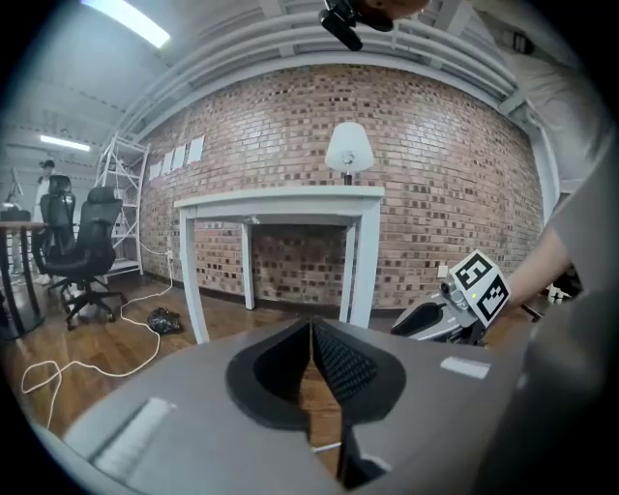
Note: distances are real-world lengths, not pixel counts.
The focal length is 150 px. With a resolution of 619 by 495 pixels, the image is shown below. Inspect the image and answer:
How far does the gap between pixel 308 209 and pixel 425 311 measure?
0.372 m

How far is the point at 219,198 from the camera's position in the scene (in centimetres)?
43.9

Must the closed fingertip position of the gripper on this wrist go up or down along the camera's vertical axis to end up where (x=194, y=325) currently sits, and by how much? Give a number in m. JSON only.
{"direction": "down", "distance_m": 0.342}

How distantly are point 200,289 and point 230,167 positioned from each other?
3.844 feet

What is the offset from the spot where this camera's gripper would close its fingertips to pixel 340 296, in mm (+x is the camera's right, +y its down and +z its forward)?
(226, 308, 908)

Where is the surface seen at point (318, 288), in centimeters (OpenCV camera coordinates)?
(7.3, 30.5, 103.8)

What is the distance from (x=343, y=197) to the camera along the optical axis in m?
0.391

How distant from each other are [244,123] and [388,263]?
1.680 metres

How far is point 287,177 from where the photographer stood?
3.300 ft

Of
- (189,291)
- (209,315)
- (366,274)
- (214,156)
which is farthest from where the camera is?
(214,156)

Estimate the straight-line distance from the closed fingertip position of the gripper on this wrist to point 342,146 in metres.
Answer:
0.593

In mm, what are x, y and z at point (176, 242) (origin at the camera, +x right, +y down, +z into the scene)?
(-1391, -49, 1229)

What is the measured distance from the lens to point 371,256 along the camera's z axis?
0.396 meters

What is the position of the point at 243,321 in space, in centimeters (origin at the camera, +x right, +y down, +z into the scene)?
(-45.9, 52.5, 91.0)

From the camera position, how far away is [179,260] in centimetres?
124.0

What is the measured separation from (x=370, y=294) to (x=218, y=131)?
178.7 centimetres

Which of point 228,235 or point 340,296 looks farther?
point 228,235

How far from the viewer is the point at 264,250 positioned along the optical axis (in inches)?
42.23

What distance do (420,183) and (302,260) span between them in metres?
1.041

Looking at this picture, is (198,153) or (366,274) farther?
(198,153)

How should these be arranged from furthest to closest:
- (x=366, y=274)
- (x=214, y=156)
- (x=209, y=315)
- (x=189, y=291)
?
(x=214, y=156) → (x=209, y=315) → (x=189, y=291) → (x=366, y=274)

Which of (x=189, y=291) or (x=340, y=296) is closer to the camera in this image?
(x=189, y=291)

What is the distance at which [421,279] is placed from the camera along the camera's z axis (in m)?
0.918

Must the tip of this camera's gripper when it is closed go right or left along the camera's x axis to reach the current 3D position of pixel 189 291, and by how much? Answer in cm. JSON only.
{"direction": "left", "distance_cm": 56.0}

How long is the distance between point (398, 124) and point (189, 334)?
209.3 cm

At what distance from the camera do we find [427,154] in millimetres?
826

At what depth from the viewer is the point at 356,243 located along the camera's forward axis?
0.953m
